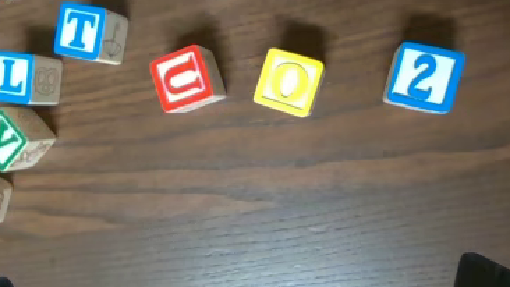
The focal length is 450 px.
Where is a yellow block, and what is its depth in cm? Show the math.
Position in the image: (290, 78)
Opposite edges: (280, 111), (298, 55)
Span in the image = sqrt((298 - 280)**2 + (111 - 55)**2) = 59 px
Physical span ~ 3.0 cm
Distance from the camera = focal length * physical span / span in the image = 450 * 3.0 / 59 = 22.9 cm
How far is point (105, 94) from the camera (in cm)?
29.3
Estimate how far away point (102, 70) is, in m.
0.29
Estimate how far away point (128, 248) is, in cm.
29.5
